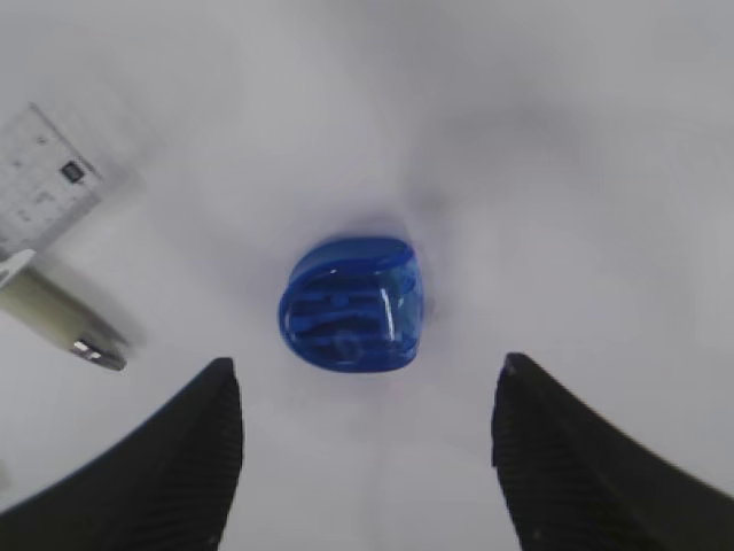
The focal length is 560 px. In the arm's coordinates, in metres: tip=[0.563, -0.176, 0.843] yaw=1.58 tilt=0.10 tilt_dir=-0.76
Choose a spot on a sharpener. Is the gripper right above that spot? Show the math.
Sharpener: pixel (350, 303)
Spot straight below the gripper: (371, 285)
Error right in the image ~ -0.006 m
Error up in the image ~ -0.006 m
Image right, in the arm's axes = (cos(yaw), sin(yaw)) = (cos(1.58), sin(1.58)) = (-0.009, 1.000)
Image up, in the arm's axes = (-sin(yaw), cos(yaw)) = (-1.000, -0.009)
Move = error right * image right + error up * image up = -0.006 * (-0.009, 1.000) + (-0.006) * (-1.000, -0.009) = (0.006, -0.006) m
Goal = tip + move = (0.563, -0.176) + (0.006, -0.006) = (0.569, -0.182) m
Length of the move = sqrt(0.006**2 + (-0.006)**2) = 0.008 m
Lined up (within 0.02 m)? 0.008 < 0.02, so yes
